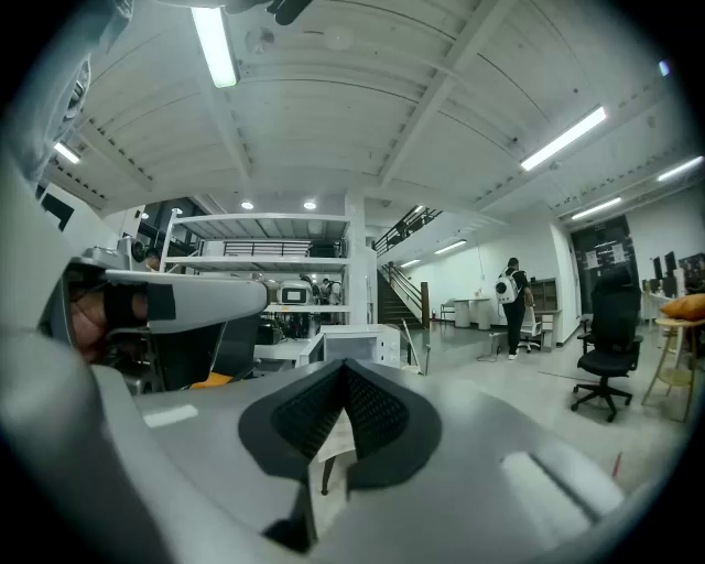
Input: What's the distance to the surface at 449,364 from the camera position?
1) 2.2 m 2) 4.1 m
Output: 1
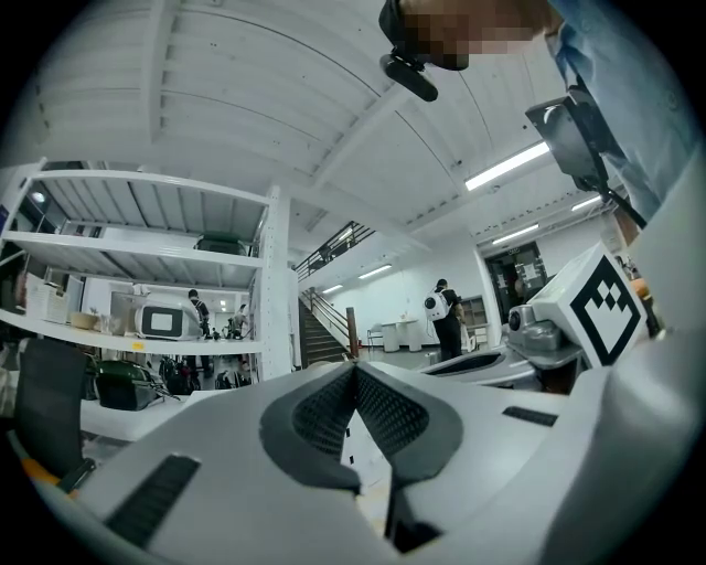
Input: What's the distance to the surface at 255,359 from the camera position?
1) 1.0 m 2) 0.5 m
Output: 1
